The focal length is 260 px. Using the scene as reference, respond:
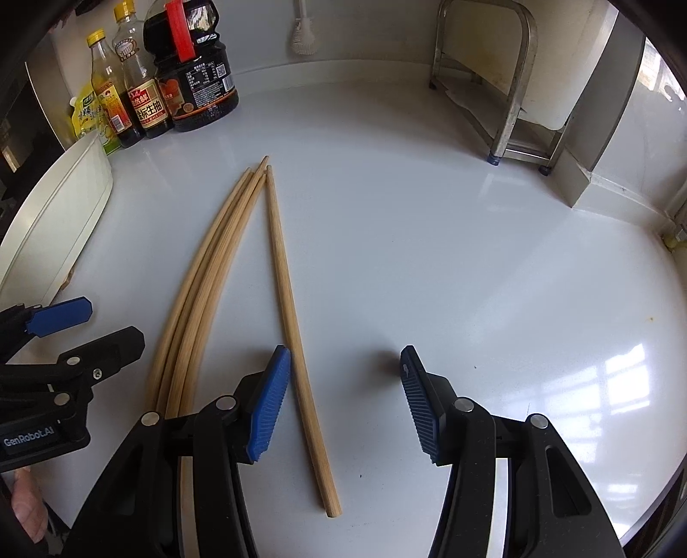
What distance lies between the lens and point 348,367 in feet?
0.405

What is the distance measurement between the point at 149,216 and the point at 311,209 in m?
0.154

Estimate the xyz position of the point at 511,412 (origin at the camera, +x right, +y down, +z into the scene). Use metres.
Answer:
(0.087, 0.063, 0.107)

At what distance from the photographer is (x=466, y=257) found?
15.0cm

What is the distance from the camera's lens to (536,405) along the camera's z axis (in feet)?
0.350

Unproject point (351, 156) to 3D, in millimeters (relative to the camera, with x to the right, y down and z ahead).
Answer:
(6, -112, 198)

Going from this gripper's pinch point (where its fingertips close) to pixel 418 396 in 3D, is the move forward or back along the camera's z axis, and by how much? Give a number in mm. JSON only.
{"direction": "back", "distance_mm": 40}

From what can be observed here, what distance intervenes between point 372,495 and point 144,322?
0.167 metres

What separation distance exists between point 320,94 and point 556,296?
0.342 m

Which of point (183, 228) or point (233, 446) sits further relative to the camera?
point (183, 228)

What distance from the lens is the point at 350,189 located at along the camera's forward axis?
0.585ft

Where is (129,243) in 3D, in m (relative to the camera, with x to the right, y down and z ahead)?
(-0.187, -0.043, 0.170)

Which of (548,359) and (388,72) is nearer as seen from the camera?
(548,359)

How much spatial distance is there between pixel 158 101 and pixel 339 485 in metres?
0.459

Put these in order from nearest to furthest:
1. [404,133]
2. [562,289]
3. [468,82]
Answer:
1. [562,289]
2. [404,133]
3. [468,82]

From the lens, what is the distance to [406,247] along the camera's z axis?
0.154 metres

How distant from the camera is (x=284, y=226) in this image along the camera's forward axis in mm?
165

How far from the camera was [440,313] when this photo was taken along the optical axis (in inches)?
5.28

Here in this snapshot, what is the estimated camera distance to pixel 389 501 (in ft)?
0.304

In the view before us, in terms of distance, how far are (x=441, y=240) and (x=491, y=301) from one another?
0.049 metres

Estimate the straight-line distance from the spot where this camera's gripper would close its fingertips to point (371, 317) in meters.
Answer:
0.027

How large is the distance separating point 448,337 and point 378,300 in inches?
1.65

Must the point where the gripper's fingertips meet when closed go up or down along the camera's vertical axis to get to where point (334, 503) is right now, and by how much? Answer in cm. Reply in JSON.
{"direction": "down", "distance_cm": 5.9}

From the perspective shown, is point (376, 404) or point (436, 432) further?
point (376, 404)

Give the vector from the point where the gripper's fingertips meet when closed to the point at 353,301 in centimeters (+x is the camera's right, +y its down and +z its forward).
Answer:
(0.4, -3.2, 1.0)

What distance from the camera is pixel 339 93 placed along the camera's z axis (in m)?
0.272

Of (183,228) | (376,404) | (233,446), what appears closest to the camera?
(233,446)
